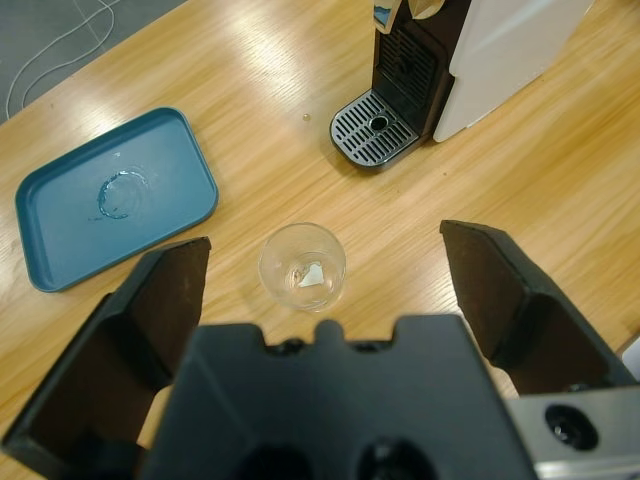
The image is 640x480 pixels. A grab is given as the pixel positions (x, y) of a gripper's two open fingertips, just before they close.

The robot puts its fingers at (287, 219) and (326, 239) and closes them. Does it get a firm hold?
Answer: No

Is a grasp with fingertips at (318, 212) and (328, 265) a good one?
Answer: Yes

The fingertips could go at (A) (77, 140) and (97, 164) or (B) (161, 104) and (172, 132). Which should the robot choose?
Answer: A

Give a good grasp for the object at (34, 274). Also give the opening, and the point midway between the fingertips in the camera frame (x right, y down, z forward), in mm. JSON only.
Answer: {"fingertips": [[128, 243], [135, 265]], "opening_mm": 29, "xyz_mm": [-223, -6, 340]}

